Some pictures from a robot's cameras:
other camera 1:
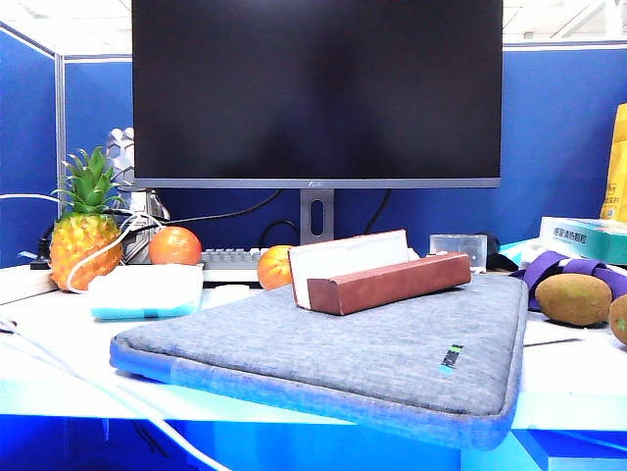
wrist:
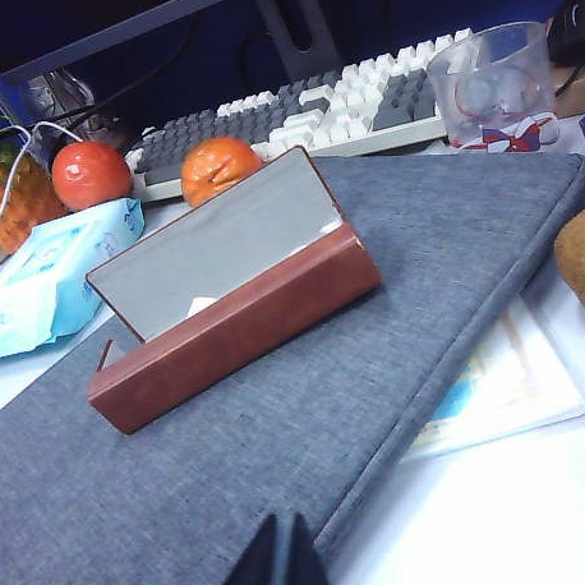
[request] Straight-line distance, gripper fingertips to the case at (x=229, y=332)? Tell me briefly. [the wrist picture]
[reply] About 8.1 in.
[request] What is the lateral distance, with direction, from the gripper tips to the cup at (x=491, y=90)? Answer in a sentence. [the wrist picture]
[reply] My estimate is 4.0 in right.
